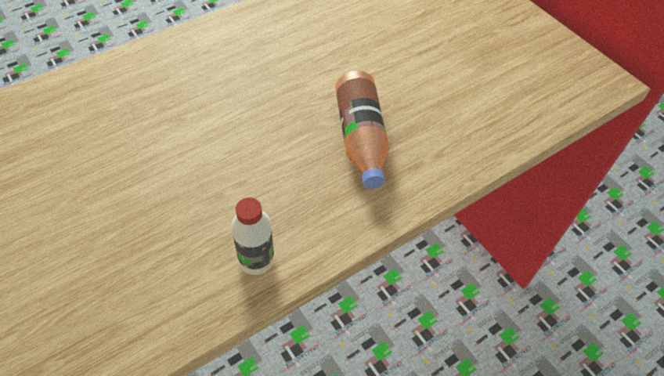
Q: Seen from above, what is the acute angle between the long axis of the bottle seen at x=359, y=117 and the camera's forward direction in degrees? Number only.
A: 9
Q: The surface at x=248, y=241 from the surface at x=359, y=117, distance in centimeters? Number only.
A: 26
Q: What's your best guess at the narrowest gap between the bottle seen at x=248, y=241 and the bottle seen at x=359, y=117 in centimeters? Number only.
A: 15
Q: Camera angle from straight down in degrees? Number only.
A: 36
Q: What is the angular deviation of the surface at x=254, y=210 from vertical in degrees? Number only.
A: 90
